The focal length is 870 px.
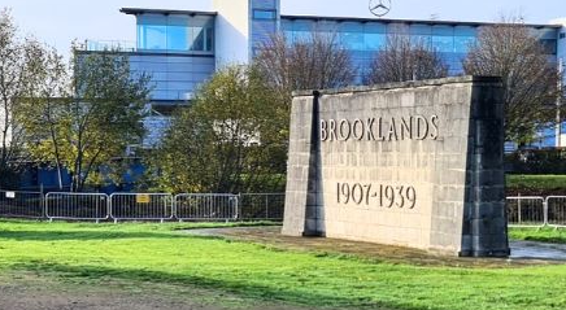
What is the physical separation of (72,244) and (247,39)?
48417 mm

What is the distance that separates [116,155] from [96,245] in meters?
17.8

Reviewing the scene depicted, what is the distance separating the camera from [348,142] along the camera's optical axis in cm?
2307

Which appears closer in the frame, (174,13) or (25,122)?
(25,122)

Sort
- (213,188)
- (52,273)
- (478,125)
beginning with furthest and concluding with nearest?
(213,188) → (478,125) → (52,273)

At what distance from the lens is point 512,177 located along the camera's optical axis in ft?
144

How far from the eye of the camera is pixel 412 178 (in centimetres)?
2079

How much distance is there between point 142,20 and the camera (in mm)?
73198

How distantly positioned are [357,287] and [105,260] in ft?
21.3

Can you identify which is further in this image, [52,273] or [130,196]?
[130,196]

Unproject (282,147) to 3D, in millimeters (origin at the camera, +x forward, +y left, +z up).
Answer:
(36043, 37, 326)

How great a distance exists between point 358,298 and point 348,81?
42.9 m

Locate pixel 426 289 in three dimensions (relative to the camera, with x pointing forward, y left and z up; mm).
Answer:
(13765, -2234, -2110)

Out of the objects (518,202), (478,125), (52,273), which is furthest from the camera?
(518,202)

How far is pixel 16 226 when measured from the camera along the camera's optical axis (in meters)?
29.7

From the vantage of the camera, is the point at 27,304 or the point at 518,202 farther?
the point at 518,202

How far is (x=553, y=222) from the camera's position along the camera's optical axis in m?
28.1

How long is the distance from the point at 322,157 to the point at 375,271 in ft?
26.0

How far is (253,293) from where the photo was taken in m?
13.4

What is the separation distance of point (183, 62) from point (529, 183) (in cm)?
3916

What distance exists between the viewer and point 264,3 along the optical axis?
7030 cm

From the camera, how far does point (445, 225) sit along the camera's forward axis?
63.8 feet

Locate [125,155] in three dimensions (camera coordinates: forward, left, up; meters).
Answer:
(40.45, 7.43, 0.00)
